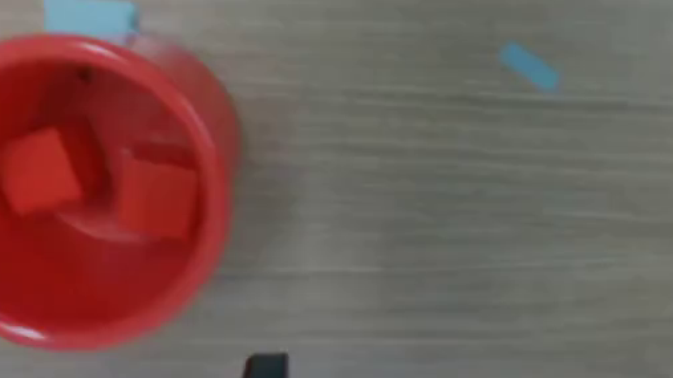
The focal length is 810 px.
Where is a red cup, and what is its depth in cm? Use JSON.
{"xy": [57, 279], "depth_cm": 27.0}
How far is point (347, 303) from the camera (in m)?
0.316
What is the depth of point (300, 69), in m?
0.298
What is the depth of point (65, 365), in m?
0.324
